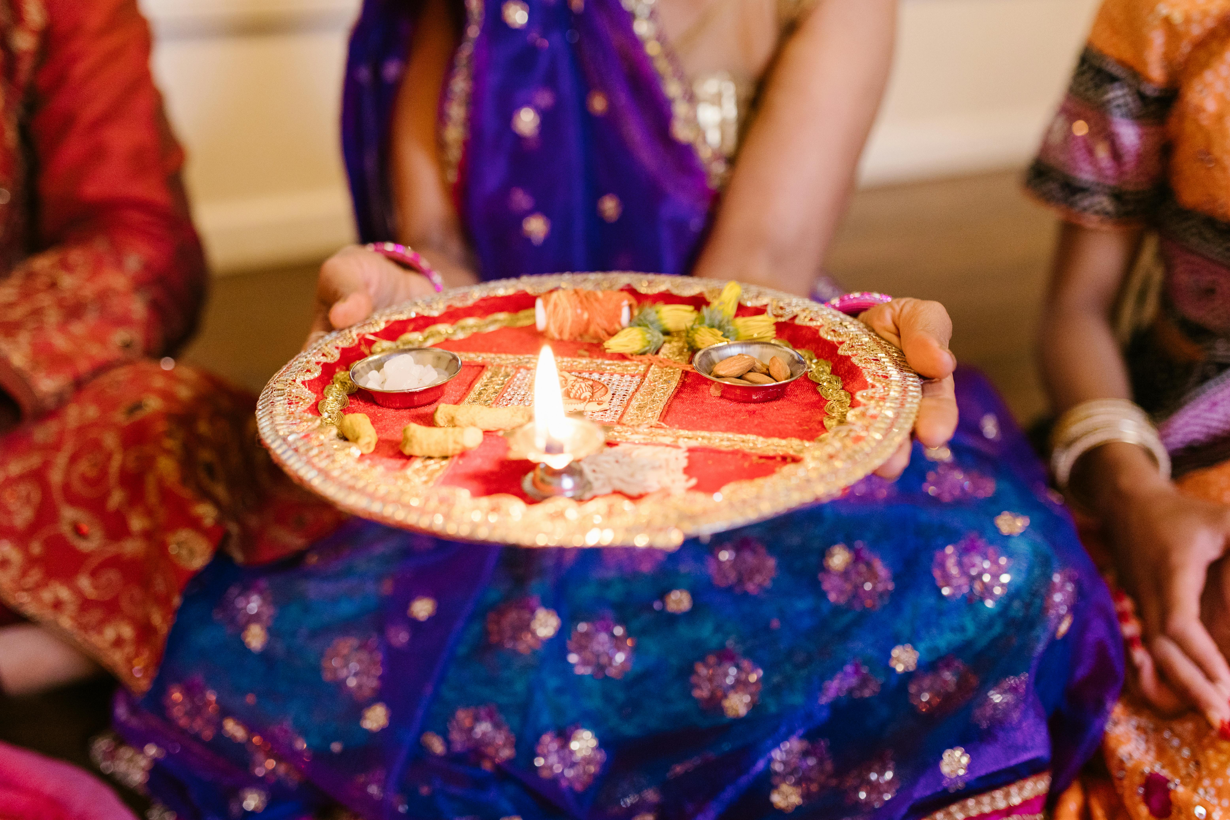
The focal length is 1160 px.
### What's the depth to the pale snack stick at column 483, row 416?
(A) 204.3 centimeters
(B) 108.5 centimeters
(C) 57.6 centimeters
C

### The lit diya lamp and the orange thread roll: which one is nearer to the camera?
(A) the orange thread roll
(B) the lit diya lamp
B

### the silver bowl of rock sugar at column 406, row 376 further than 40 centimeters from cam
(A) No
(B) Yes
B

### Is the gap between the camera and the point at column 807, row 669 smaller than 39 centimeters?
(A) No
(B) Yes
A

### Where along the depth axis is the silver bowl of almonds at column 750, row 369, counting from the camera?
(A) 60.4 centimeters
(B) 111.2 centimeters
A

### Which lies at the greater depth: the point at column 1201, row 625 or the point at column 192, row 418?
(A) the point at column 192, row 418
(B) the point at column 1201, row 625
A

